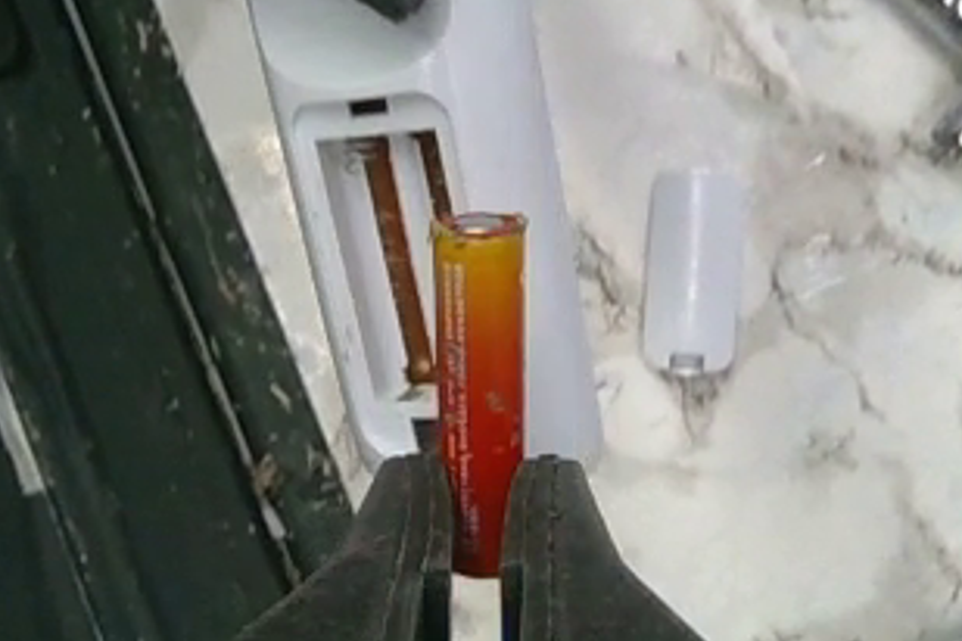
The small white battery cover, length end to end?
close to 6.3 cm
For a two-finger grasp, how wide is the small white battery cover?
The small white battery cover: about 2.8 cm.
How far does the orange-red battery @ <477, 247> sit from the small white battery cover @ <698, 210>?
24.6 cm
